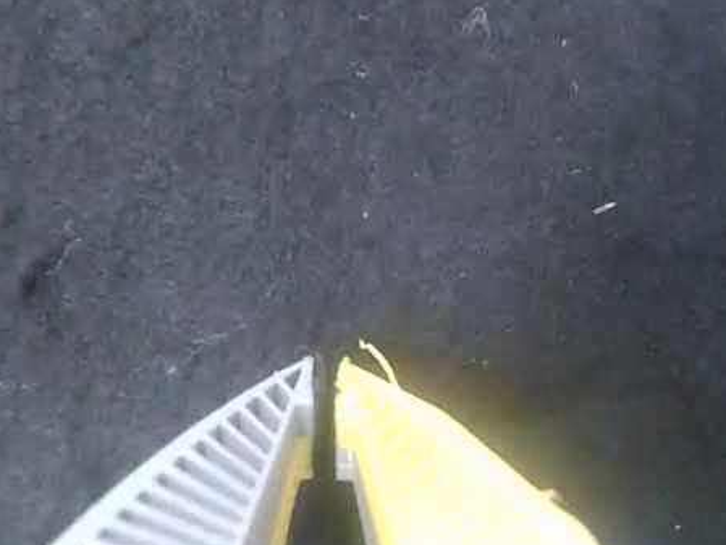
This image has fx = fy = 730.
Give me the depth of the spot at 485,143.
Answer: 14 centimeters
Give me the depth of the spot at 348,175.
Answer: 14 centimeters
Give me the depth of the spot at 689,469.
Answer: 14 centimeters
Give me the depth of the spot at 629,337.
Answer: 14 centimeters
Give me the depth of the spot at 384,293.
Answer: 14 centimeters
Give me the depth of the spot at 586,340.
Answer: 14 centimeters
